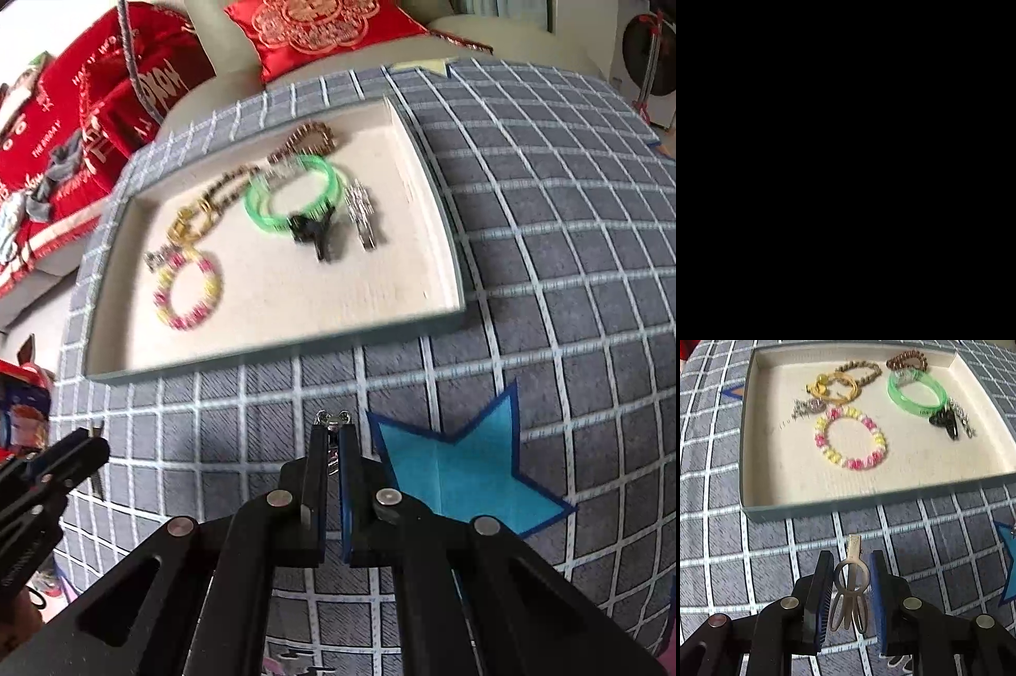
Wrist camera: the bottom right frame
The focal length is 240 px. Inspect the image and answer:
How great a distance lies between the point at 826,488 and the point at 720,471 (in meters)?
0.108

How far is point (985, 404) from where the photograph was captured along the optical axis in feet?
0.844

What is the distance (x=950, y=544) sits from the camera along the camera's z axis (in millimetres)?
204

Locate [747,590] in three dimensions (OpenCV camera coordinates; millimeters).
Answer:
(-81, 67, 172)

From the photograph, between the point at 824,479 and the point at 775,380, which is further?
the point at 775,380

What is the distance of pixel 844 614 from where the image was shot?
0.406ft

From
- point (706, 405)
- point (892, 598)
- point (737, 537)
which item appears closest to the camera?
point (892, 598)

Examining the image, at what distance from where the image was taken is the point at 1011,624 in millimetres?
180

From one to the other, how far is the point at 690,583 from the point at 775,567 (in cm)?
8.2

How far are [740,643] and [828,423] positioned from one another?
21.1 cm

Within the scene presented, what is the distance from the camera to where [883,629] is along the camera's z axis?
7.4 cm

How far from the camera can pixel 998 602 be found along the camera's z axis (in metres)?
0.188

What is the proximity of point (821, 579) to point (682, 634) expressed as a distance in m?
0.166

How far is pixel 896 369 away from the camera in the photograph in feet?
0.890

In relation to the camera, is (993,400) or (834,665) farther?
(993,400)

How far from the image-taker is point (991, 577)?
19.7 centimetres

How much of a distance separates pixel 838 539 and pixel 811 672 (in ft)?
0.375

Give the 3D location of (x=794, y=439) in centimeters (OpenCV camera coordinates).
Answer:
(-5.3, -6.5, 21.9)

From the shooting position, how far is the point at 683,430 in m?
0.216

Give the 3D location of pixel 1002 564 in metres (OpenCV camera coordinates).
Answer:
(0.157, 0.060, 0.202)

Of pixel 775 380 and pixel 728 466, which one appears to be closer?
pixel 728 466

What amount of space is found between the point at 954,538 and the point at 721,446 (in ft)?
0.819

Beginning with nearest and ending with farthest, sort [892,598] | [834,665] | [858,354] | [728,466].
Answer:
[892,598] < [834,665] < [728,466] < [858,354]
